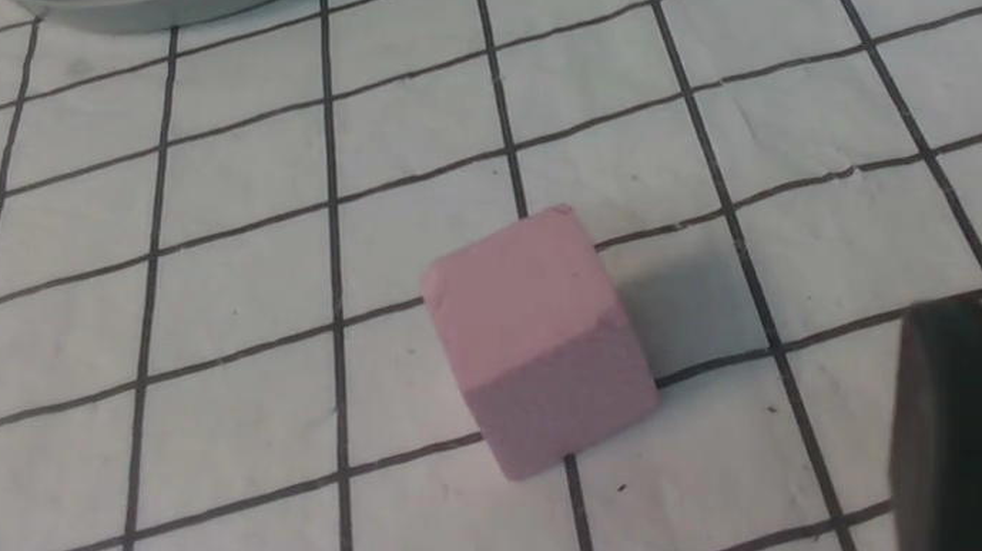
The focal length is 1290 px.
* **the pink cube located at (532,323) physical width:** 0.03 m.
